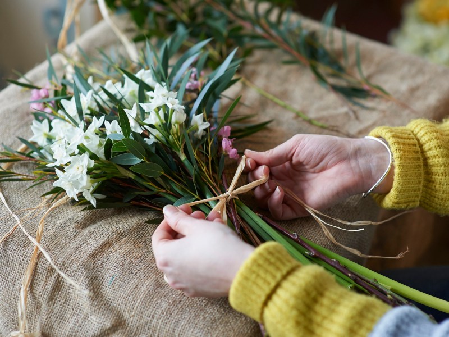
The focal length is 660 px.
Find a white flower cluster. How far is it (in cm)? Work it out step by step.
Position in the image: (95, 133)
Opposite edges: (48, 156), (174, 94)
Apparent size = sqrt((174 - 48)^2 + (156 - 94)^2) = 140 px
True size: about 14.9 cm
Distance = focal length * true size / apparent size = 660 * 14.9 / 140 = 70.2 cm
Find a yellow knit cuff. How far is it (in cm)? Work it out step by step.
Position in the image: (402, 168)
Opposite edges: (399, 127), (405, 208)
Apparent size = sqrt((405 - 399)^2 + (208 - 127)^2) = 81 px
True size: about 9.2 cm
Distance = focal length * true size / apparent size = 660 * 9.2 / 81 = 75.0 cm
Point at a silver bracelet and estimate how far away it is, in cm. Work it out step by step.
Position in the image: (386, 171)
Opposite edges: (365, 197), (384, 141)
Apparent size = sqrt((384 - 365)^2 + (197 - 141)^2) = 59 px
True size: about 6.9 cm
Distance = focal length * true size / apparent size = 660 * 6.9 / 59 = 77.2 cm
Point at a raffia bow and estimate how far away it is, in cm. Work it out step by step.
Position in the image: (231, 191)
Opposite edges: (187, 205), (268, 176)
Apparent size = sqrt((268 - 187)^2 + (205 - 176)^2) = 86 px
True size: about 9.2 cm
Distance = focal length * true size / apparent size = 660 * 9.2 / 86 = 70.6 cm
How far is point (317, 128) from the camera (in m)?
0.90
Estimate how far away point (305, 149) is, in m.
0.75
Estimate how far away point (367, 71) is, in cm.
101.4
